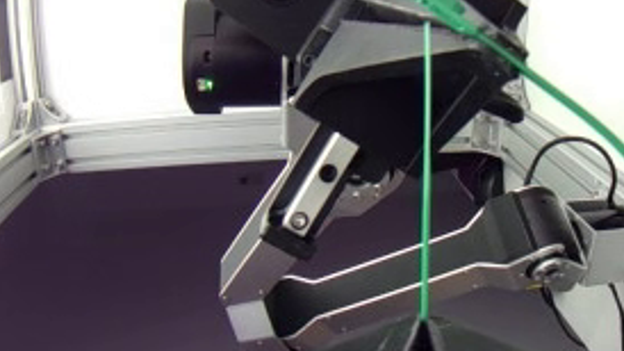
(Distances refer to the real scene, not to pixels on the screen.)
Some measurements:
spatial distance pixel [149, 156] to pixel [306, 5]: 62 centimetres
pixel [322, 135] distance to camera: 19 centimetres
pixel [149, 156] z-depth: 76 centimetres
line length pixel [112, 14] to pixel [76, 35]: 7 centimetres
